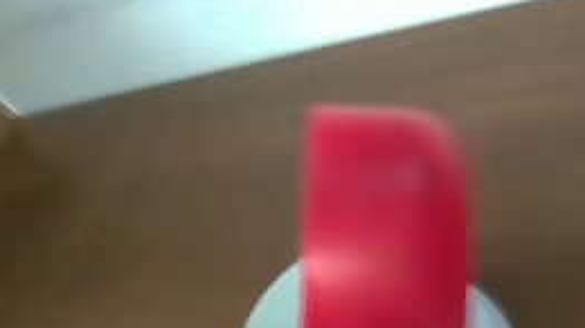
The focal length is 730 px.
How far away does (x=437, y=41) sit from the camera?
0.668 meters

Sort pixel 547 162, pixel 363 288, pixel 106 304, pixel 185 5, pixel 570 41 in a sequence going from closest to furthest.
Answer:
pixel 363 288, pixel 547 162, pixel 570 41, pixel 106 304, pixel 185 5

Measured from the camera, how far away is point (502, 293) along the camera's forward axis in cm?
44.7

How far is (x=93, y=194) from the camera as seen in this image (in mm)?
839

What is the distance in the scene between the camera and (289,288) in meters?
0.435

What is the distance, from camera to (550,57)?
1.867ft

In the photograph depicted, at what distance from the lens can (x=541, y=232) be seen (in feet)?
1.518

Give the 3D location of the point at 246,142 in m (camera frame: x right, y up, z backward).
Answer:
(-0.045, 0.021, -0.733)

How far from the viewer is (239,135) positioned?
0.748 m

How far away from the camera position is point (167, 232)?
2.312 ft

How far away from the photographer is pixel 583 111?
1.681 feet

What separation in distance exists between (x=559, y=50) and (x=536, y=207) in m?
0.156

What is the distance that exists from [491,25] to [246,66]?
0.995 feet

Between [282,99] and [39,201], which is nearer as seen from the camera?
[282,99]

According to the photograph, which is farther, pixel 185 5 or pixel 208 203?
pixel 185 5

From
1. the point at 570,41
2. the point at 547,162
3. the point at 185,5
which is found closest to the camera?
the point at 547,162

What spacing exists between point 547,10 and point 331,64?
0.220m

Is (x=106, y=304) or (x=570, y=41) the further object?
(x=106, y=304)

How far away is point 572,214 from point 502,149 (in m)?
0.088

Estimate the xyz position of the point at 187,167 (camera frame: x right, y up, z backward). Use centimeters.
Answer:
(-10.8, -0.4, -76.5)

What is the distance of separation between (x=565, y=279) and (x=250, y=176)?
33.4 centimetres

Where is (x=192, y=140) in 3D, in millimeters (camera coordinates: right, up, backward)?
(-107, 25, -796)

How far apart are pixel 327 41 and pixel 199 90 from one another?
180mm
